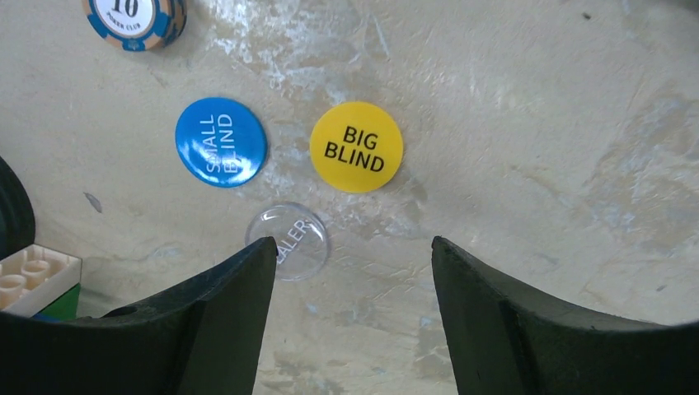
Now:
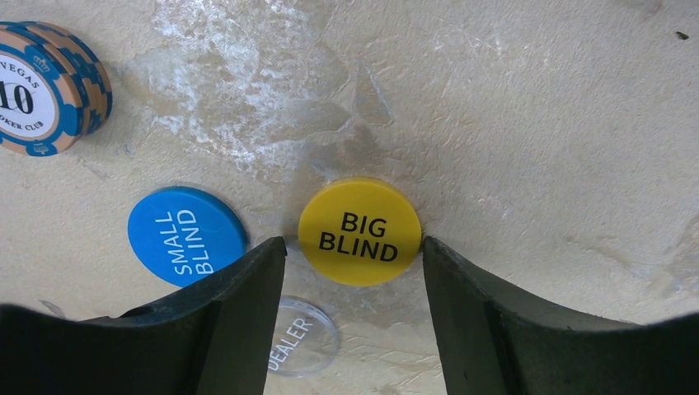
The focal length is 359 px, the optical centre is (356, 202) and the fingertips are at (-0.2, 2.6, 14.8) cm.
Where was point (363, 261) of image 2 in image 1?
[357, 170]
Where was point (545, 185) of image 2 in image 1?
[496, 120]
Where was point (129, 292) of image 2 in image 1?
[161, 190]
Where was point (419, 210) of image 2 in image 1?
[403, 132]
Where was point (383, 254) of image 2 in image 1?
[373, 165]
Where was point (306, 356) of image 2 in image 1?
[300, 261]
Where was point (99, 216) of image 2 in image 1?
[153, 118]
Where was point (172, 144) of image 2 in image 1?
[224, 62]
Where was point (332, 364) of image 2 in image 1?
[320, 274]
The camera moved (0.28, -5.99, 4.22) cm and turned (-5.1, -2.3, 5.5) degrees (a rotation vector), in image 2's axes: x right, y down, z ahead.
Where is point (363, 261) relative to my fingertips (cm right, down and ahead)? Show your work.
Same point in image 1: (357, 170)
Lens distortion: small
Corrected for the turn = (357, 170) rotated by (5.1, 2.3, -5.5) degrees = (367, 137)
Shift in y = 137 - 261 = -124 px
Pixels from centre = 137 - 202 = -65 px
Depth = (focal length * move down - pixels from centre * move ahead) / shift = (359 * (-5.99) - (-65) * 4.22) / (-124) = (-2150.41 - (-274.3)) / (-124) = -1876.11 / (-124) = 15.1 cm
Right of the camera = (x - centre x) * depth / focal length = (363 - 356) * 15.1 / 359 = 0.3 cm
Down from the camera = (y - centre y) * depth / focal length = (261 - 202) * 15.1 / 359 = 2.5 cm
Offset = (right, down, depth) - fingertips = (0.3, 2.5, 15.1) - (-0.2, 2.6, 14.8) = (0.5, -0.1, 0.3) cm
Is that point where the fingertips would close? yes
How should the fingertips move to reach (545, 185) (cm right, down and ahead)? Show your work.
Same point in image 1: (496, 120)
Lens distortion: small
Corrected for the turn = (496, 120) rotated by (5.1, 2.3, -5.5) degrees = (506, 69)
Shift in y = 69 - 185 = -116 px
Pixels from centre = 69 - 202 = -133 px
Depth = (focal length * move down - pixels from centre * move ahead) / shift = (359 * (-5.99) - (-133) * 4.22) / (-116) = (-2150.41 - (-561.26)) / (-116) = -1589.15 / (-116) = 13.7 cm
Right of the camera = (x - centre x) * depth / focal length = (545 - 356) * 13.7 / 359 = 7.2 cm
Down from the camera = (y - centre y) * depth / focal length = (185 - 202) * 13.7 / 359 = -0.6 cm
Offset = (right, down, depth) - fingertips = (7.2, -0.6, 13.7) - (-0.2, 2.6, 14.8) = (7.4, -3.2, -1.1) cm
Is that point where the fingertips would close? no
